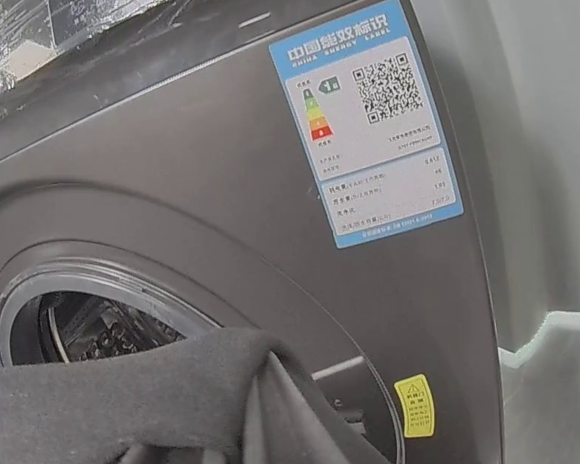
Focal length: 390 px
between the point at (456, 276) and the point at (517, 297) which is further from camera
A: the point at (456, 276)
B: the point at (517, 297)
B
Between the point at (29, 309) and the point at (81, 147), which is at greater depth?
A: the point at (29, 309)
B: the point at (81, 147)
A
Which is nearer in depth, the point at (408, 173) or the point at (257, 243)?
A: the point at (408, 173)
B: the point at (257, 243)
A
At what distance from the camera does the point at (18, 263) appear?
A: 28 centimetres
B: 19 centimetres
A
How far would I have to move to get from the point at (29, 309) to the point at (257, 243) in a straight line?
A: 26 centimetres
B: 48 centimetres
A
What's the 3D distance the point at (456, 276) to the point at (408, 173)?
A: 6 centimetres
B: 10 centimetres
A
